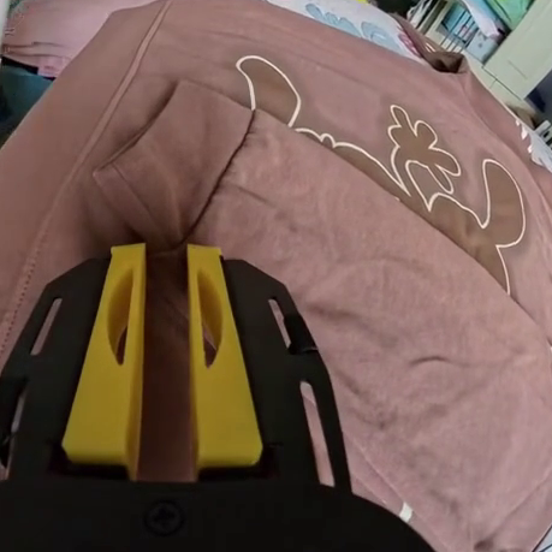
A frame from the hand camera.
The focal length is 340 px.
**Question:** Is the spot at column 208, row 134 nearer the camera than the spot at column 248, row 39, or is it the reverse?
a) the spot at column 208, row 134 b) the spot at column 248, row 39
**Answer:** a

**Question:** Is the spot at column 344, row 256 nearer the camera than the spot at column 445, row 227, or is it the reverse?
a) the spot at column 445, row 227 b) the spot at column 344, row 256
**Answer:** b

**Question:** Is the spot at column 152, row 21 nearer the camera than the spot at column 403, row 502, or is it the reverse?
a) the spot at column 152, row 21 b) the spot at column 403, row 502
**Answer:** b

**Question:** depth from camera for the spot at column 340, row 218
a) 0.217 metres b) 0.337 metres
**Answer:** b

**Question:** Between the spot at column 445, row 227 and the spot at column 152, row 21, what's the distance?
a) 0.836 metres b) 0.258 metres c) 0.144 metres d) 0.465 metres
**Answer:** d

